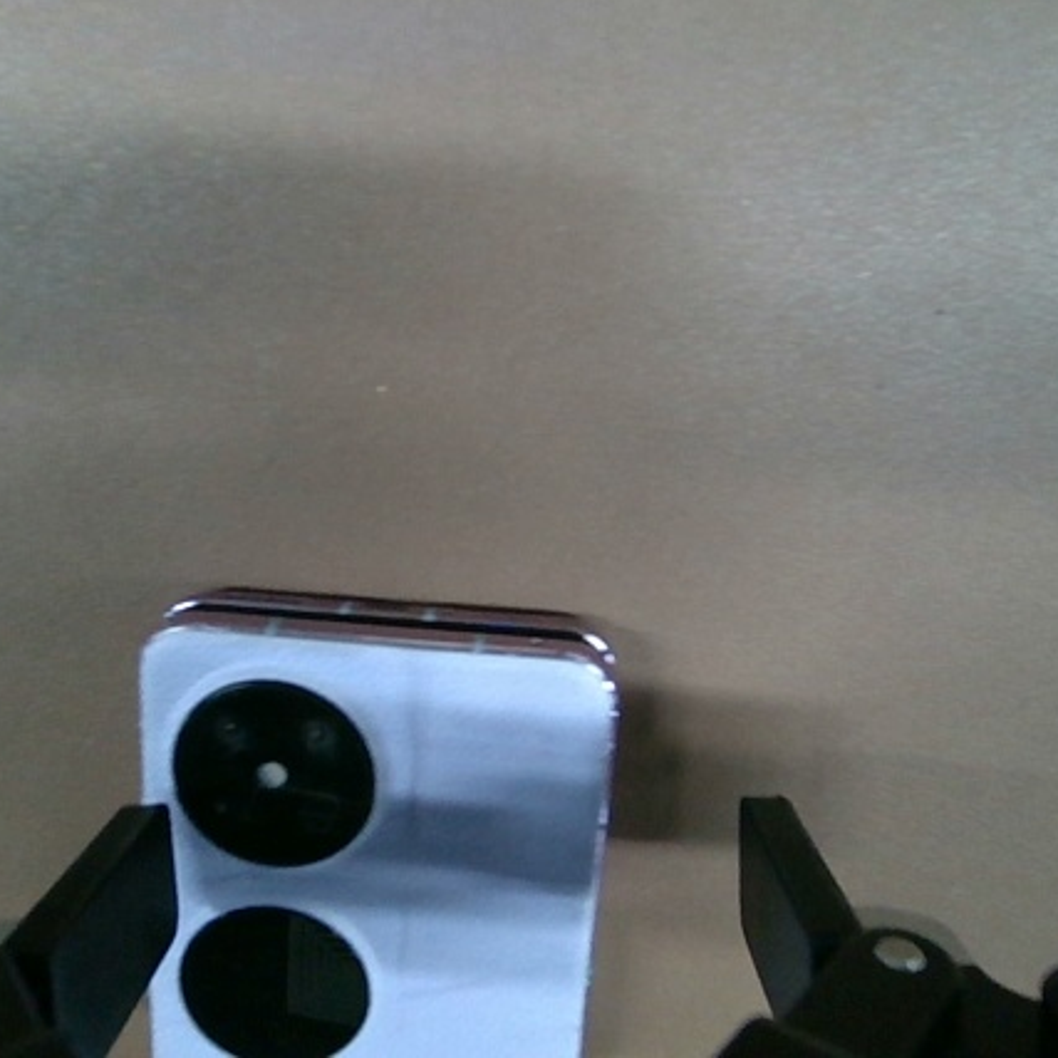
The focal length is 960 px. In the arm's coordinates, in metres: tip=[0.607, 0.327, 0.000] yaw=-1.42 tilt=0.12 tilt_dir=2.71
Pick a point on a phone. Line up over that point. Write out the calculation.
Phone: pixel (380, 774)
Where the gripper would land: (458, 816)
Gap right in the image ≈ -0.010 m
Gap up in the image ≈ 0.017 m
Image right, in the arm's axes = (cos(yaw), sin(yaw)) = (cos(-1.42), sin(-1.42)) = (0.150, -0.989)
Image up, in the arm's axes = (-sin(yaw), cos(yaw)) = (0.989, 0.150)
Move = gap right × image right + gap up × image up = -0.010 × (0.150, -0.989) + 0.017 × (0.989, 0.150) = (0.015, 0.012) m
Goal = tip + move = (0.607, 0.327) + (0.015, 0.012) = (0.622, 0.339) m
Distance to move = √(0.015² + 0.012²) = 0.019 m
Lined up to begin with (within 0.02 m)? 0.019 < 0.02, so yes
